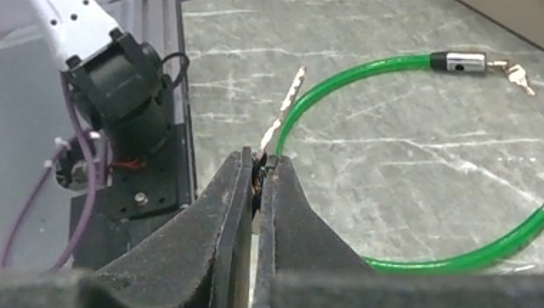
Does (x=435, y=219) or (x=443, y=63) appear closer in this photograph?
(x=435, y=219)

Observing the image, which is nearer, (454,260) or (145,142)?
(454,260)

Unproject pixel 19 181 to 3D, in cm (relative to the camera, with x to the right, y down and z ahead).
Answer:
(-28.2, 2.9, 70.6)

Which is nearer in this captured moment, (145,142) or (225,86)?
(145,142)

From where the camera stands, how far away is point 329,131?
25.90 inches

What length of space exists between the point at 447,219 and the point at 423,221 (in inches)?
0.85

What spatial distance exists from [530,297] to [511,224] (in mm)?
553

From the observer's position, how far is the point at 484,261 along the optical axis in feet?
1.73

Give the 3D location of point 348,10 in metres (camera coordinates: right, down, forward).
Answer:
(0.098, -0.183, 0.775)

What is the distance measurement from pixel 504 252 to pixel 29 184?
496 mm

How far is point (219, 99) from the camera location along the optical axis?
0.72 m

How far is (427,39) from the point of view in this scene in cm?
71.3

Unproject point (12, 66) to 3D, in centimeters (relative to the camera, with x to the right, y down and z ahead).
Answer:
(-35.4, -12.0, 84.4)

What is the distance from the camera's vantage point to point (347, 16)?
0.77 meters

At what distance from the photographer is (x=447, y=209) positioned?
57.1 centimetres

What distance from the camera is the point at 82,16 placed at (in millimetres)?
560

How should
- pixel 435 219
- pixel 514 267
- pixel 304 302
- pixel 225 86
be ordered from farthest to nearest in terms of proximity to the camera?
pixel 225 86 > pixel 435 219 > pixel 514 267 > pixel 304 302

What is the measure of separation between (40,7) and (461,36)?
1.492 feet

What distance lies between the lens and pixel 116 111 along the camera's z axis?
1.913ft

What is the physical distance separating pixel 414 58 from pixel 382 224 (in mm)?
212

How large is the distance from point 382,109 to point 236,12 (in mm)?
271

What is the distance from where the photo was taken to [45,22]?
548 millimetres

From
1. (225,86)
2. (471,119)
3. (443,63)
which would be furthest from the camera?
(225,86)
